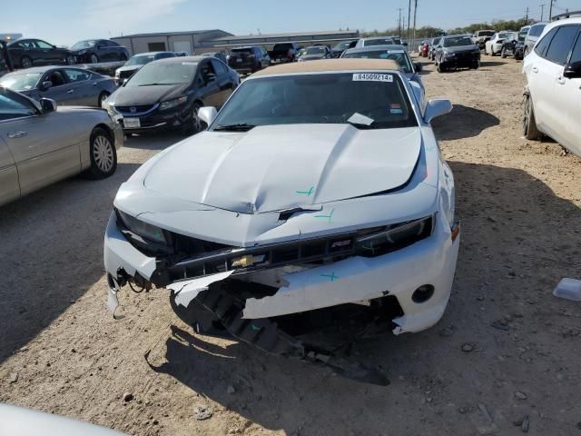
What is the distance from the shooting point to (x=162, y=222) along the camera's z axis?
2.59m

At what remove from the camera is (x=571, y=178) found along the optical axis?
570 centimetres

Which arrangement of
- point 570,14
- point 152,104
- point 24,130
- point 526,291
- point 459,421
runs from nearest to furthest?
point 459,421
point 526,291
point 24,130
point 570,14
point 152,104

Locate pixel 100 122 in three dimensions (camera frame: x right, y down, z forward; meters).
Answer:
(-2.67, -1.34, 6.84)

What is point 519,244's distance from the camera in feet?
13.4

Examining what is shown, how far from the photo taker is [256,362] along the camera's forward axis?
2844mm

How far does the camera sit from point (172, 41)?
61062 mm

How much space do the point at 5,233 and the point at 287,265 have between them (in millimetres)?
4035

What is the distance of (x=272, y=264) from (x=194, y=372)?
36.1 inches

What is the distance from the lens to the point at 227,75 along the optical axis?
11445 millimetres

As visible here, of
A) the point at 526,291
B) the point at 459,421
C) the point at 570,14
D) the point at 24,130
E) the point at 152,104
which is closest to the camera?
the point at 459,421

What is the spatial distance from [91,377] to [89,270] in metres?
1.52

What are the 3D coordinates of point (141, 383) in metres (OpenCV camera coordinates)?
(-0.84, 0.93, 2.74)

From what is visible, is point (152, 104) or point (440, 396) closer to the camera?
point (440, 396)

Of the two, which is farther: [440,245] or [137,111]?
[137,111]

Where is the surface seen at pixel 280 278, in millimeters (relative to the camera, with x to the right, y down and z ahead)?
(-51, 298, 2402)

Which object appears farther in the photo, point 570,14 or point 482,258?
point 570,14

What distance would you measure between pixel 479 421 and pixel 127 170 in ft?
21.0

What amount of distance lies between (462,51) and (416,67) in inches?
537

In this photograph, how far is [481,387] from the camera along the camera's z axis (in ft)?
8.29

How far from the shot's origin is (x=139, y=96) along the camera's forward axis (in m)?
9.33

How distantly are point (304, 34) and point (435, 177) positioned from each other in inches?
2583

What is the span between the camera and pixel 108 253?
2.91 m
